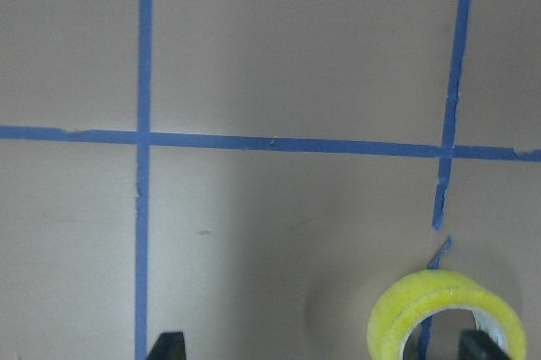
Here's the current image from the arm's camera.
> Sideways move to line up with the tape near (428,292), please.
right: 3.5in
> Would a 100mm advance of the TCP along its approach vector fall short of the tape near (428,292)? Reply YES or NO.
YES
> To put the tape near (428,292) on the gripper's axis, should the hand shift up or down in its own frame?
down
